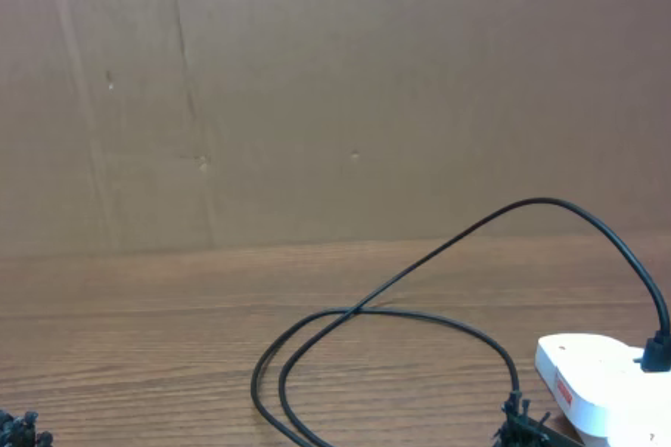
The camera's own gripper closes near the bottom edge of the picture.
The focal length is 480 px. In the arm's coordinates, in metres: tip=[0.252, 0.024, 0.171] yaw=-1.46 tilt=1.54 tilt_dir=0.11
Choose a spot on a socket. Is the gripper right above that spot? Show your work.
Socket: pixel (621, 391)
Going straight down, the gripper lands: below the picture
Offset right in the picture ≈ 0.185 m
Offset up in the picture ≈ 0.138 m
Picture right, in the arm's axes = (cos(yaw), sin(yaw)) = (cos(-1.46), sin(-1.46)) = (0.111, -0.994)
Picture up, in the arm's axes = (-sin(yaw), cos(yaw)) = (0.994, 0.111)
Move = offset right × picture right + offset up × picture up = 0.185 × (0.111, -0.994) + 0.138 × (0.994, 0.111) = (0.158, -0.169) m
New position = tip + move = (0.252, 0.024) + (0.158, -0.169) = (0.410, -0.145) m
Length of the move = √(0.158² + (-0.169)²) = 0.231 m
Lined up (within 0.02 m)? 0.231 ≥ 0.02, so no
